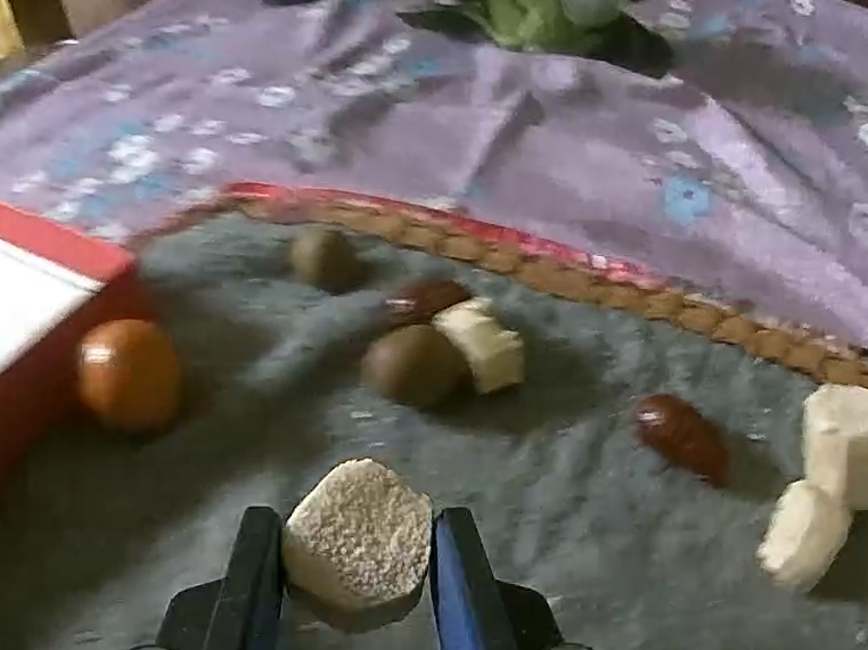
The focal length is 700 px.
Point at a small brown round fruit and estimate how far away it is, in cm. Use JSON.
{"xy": [416, 369], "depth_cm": 19.5}
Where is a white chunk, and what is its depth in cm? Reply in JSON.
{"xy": [846, 420], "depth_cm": 14.7}
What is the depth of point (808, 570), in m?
0.138
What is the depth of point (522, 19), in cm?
35.7
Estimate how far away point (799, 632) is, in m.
0.139
